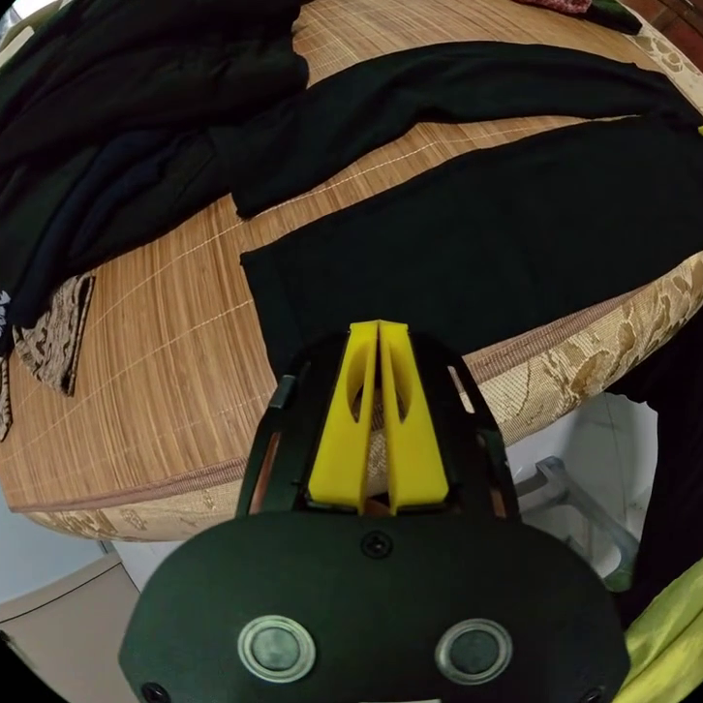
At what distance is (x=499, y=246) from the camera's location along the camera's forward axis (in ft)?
0.537

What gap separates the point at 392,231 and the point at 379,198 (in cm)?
3.3

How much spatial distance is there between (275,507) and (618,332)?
253 millimetres

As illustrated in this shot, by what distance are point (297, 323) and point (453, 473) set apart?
14.1 cm

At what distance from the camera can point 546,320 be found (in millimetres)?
157

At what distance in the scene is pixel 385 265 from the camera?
0.578ft

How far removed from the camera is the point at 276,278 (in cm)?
18.9

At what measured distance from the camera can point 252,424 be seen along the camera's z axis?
0.184 metres

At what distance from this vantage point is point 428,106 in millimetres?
176

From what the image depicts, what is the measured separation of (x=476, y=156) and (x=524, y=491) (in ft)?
2.483

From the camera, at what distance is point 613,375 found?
168 mm

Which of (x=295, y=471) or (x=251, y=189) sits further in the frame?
(x=251, y=189)

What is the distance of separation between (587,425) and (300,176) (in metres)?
0.976

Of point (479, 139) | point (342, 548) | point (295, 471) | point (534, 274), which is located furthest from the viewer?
point (479, 139)

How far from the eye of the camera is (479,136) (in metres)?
0.180

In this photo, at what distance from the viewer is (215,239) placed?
20.5cm

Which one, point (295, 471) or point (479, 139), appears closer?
point (295, 471)

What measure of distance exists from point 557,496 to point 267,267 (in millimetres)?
752

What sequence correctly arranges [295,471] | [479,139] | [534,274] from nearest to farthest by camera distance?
[295,471] → [534,274] → [479,139]

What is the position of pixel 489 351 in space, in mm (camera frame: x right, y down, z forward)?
(90, 1, 165)

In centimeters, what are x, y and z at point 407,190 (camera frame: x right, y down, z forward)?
(4.1, -12.1, 18.1)

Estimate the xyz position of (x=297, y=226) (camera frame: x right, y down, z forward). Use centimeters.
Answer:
(-4.3, -9.6, 19.6)

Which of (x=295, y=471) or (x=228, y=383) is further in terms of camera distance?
(x=228, y=383)
